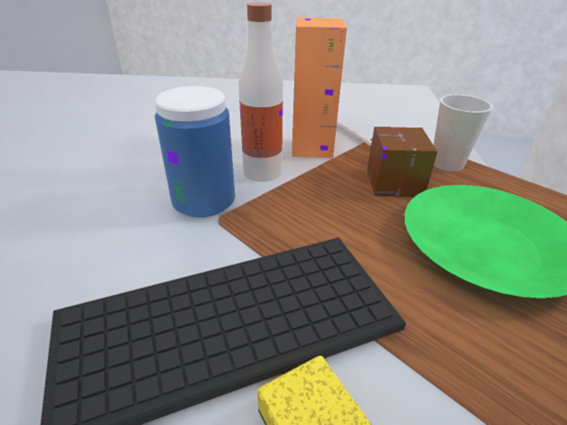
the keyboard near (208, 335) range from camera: 329 mm
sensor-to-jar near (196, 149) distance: 428 mm
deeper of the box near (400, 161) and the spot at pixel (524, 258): the box near (400, 161)
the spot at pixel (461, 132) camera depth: 551 mm
